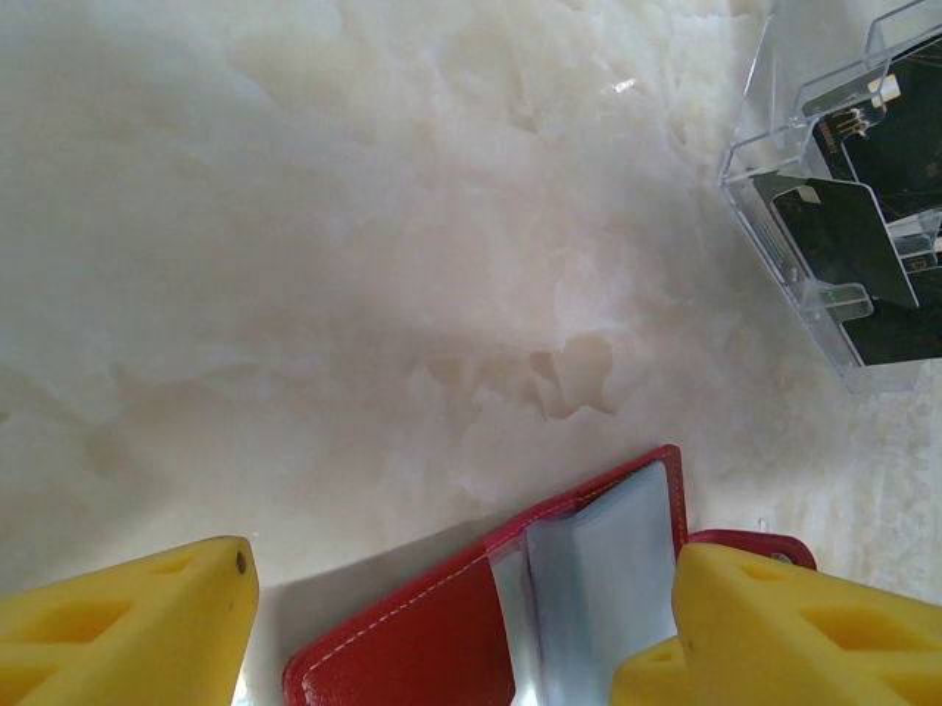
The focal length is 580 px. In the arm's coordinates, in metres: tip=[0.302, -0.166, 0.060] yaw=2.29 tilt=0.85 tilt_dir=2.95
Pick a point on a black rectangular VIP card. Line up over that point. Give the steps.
Black rectangular VIP card: at (880, 143)
Spot straight below the gripper: (325, 514)
Error right in the image: about 0.219 m
Error up in the image: about 0.127 m
Image right, in the arm's axes = (cos(yaw), sin(yaw)) = (cos(2.29), sin(2.29)) = (-0.659, 0.752)
Image up, in the arm's axes = (-sin(yaw), cos(yaw)) = (-0.752, -0.659)
Move = error right * image right + error up * image up = 0.219 * (-0.659, 0.752) + 0.127 * (-0.752, -0.659) = (-0.240, 0.081) m
Target = tip + move = (0.302, -0.166) + (-0.240, 0.081) = (0.062, -0.085) m
Distance to move = sqrt((-0.240)^2 + 0.081^2) = 0.253 m
Lined up to begin with (within 0.02 m)? 0.253 >= 0.02, so no
